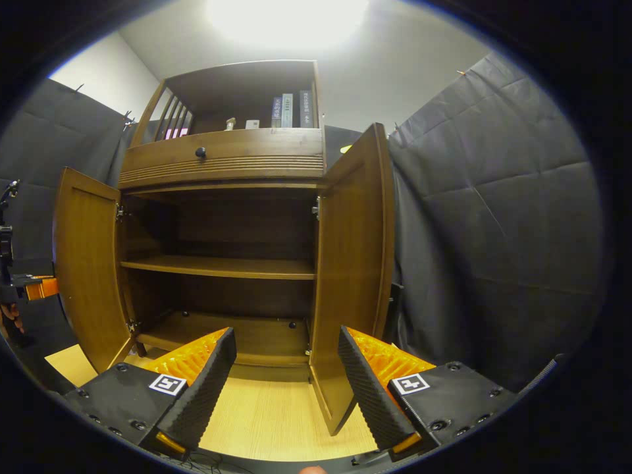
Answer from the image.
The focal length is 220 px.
- d(the wooden shoe cabinet at (224, 160), the surface at (186, 128)) (cm): 54.7
- camera range to the surface at (230, 121) (cm): 62.1
- direct distance the surface at (145, 320)–the surface at (280, 284) (cm): 52.6
- the surface at (230, 121) to the surface at (241, 240) straight line (cm): 51.9
- the wooden shoe cabinet at (224, 160) compared to the surface at (280, 374), nearer: wooden shoe cabinet at (224, 160)
- closer one (the surface at (400, 144), the surface at (241, 240)): surface at (241, 240)
- camera-nearest of the surface at (186, 128) and the surface at (145, 320): surface at (145, 320)
- the surface at (280, 284) depth from viewpoint (cm): 79.6
